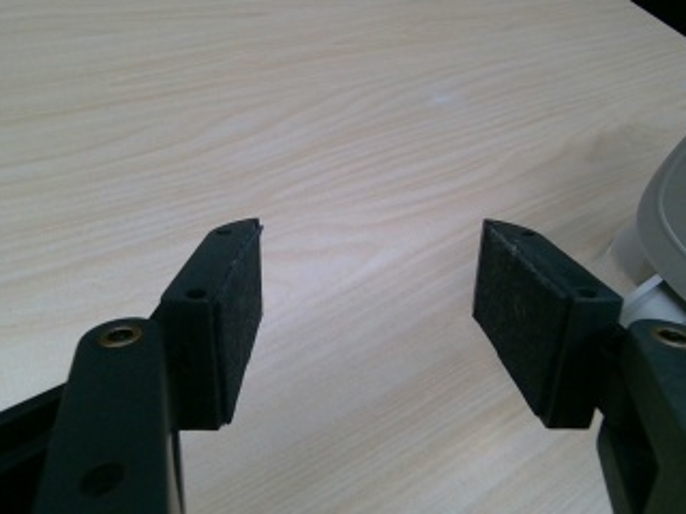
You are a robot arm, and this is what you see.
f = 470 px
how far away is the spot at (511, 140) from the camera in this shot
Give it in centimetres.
~35.0 centimetres
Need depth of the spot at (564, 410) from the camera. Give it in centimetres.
~8.3 centimetres
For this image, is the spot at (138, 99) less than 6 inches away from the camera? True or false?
false
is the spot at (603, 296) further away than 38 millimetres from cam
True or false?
true
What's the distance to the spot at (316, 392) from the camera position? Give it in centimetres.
~21.2 centimetres
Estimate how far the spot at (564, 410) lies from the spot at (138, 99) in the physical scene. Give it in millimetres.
~309 millimetres
